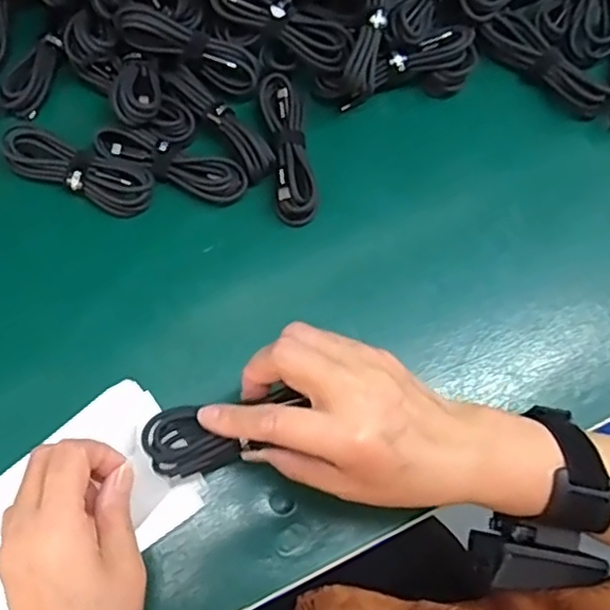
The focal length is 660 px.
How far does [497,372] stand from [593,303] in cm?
8.7

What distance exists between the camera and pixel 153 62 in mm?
482

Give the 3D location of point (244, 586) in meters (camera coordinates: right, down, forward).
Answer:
(-0.039, 0.168, 0.394)

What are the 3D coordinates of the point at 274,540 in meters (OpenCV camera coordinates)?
(-0.022, 0.144, 0.407)

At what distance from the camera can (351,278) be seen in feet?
1.556

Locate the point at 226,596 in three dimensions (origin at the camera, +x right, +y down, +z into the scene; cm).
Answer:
(-4.9, 17.3, 39.0)

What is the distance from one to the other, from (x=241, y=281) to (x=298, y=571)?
19.0 centimetres

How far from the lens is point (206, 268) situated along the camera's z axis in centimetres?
46.1

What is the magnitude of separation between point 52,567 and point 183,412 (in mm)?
104

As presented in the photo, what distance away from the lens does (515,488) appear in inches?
14.19

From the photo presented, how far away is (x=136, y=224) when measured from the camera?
0.464m

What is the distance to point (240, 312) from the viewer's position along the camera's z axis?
45.1 cm

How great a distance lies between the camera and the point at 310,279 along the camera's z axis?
18.45 inches

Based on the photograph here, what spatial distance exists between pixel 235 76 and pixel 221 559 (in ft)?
1.102

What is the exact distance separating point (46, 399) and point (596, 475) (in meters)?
0.332

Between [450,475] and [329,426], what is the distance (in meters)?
0.073

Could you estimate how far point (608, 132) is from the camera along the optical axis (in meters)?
0.544

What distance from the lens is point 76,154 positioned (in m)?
0.454
